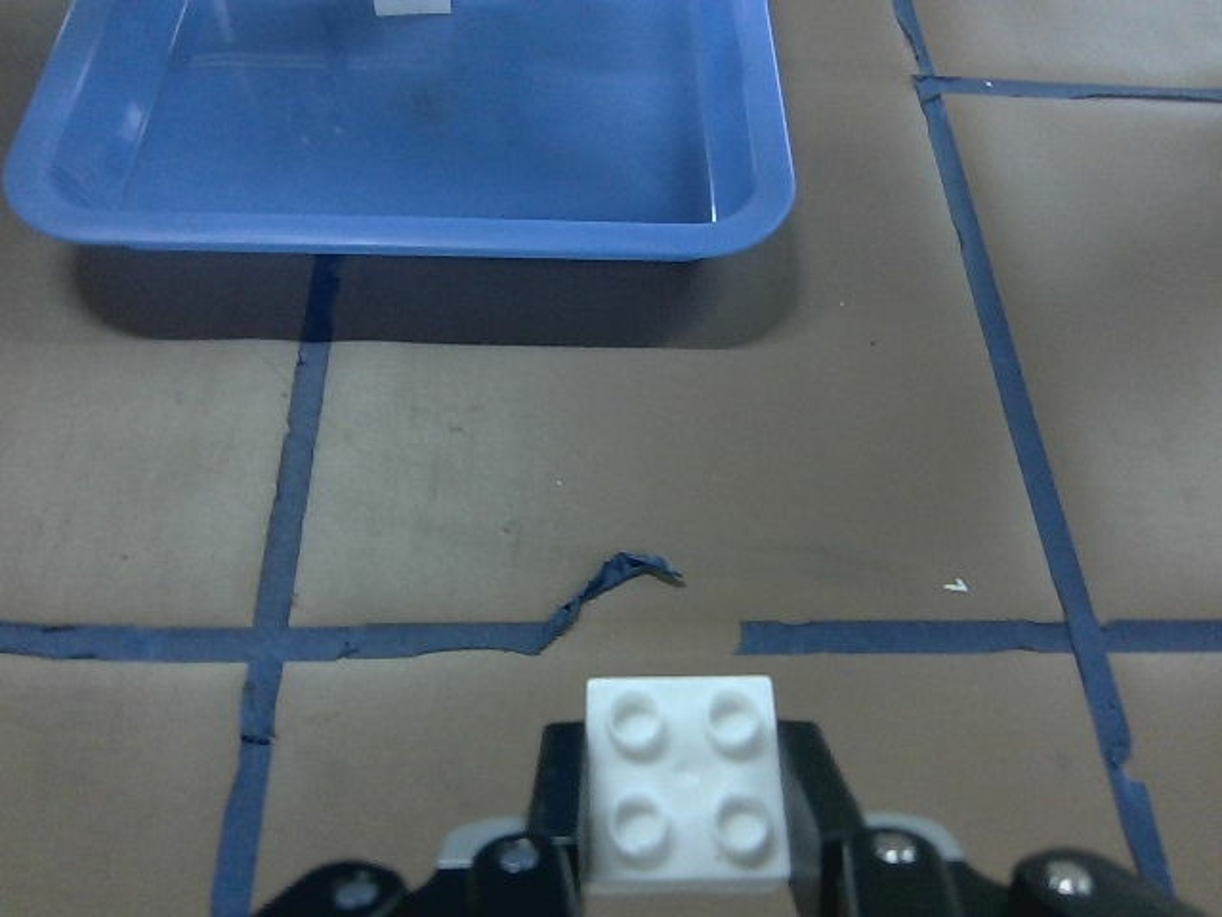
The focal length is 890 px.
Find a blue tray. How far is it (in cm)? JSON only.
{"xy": [516, 128], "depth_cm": 35.7}
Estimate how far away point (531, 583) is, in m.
0.266
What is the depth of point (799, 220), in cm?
34.1
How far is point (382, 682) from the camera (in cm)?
25.0
